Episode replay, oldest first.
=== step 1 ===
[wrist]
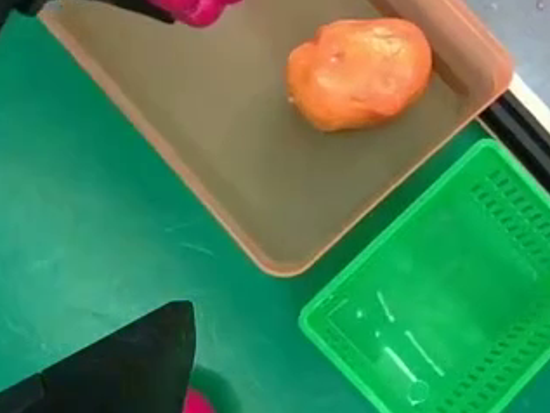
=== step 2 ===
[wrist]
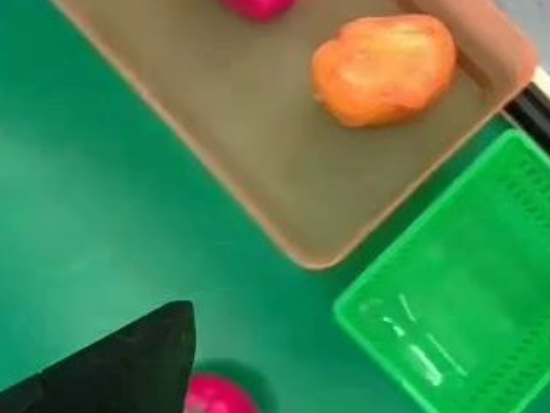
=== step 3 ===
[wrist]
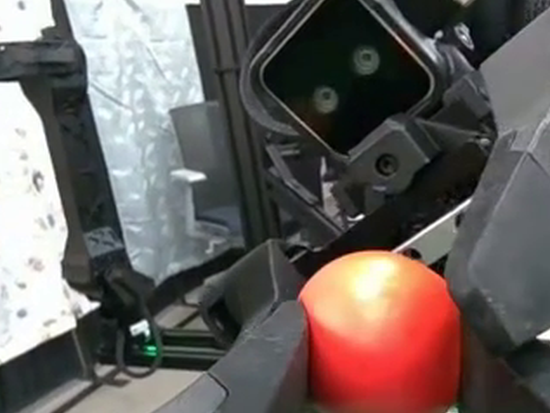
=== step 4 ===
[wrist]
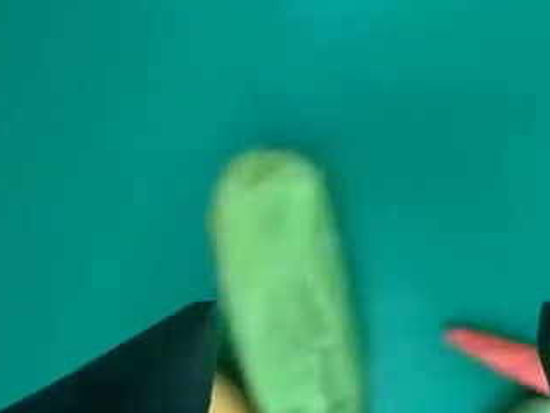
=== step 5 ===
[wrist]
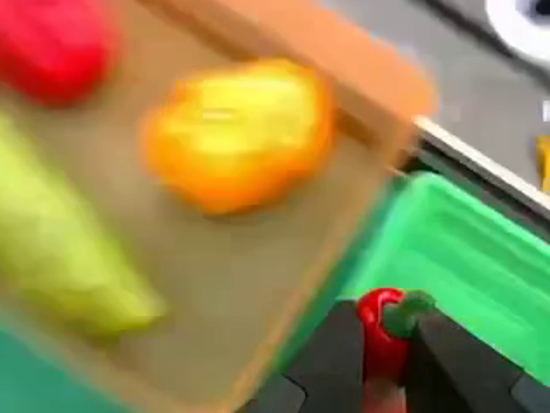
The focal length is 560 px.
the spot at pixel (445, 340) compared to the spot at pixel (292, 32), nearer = the spot at pixel (445, 340)
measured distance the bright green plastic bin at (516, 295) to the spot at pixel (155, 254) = 17.9 cm
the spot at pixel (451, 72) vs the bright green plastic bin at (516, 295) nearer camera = the bright green plastic bin at (516, 295)
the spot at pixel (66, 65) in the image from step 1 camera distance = 38.5 cm
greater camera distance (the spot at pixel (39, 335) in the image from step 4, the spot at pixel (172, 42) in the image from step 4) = the spot at pixel (39, 335) in the image from step 4
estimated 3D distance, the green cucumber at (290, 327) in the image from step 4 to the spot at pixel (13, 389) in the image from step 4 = 14.6 cm
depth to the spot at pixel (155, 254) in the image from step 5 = 27.9 cm
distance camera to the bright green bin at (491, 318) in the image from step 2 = 34.7 cm
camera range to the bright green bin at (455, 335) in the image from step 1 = 34.5 cm
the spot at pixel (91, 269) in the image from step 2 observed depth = 37.0 cm
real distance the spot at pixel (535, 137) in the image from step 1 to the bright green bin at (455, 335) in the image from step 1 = 13.9 cm
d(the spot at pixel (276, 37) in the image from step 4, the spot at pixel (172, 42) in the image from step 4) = 3.9 cm
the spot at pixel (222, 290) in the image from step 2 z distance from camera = 36.3 cm
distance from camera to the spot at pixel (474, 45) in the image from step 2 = 35.6 cm
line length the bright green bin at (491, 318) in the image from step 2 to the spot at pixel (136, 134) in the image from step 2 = 26.1 cm
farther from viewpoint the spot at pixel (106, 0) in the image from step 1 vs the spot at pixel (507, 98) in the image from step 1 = the spot at pixel (507, 98) in the image from step 1
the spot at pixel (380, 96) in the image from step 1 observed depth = 32.4 cm
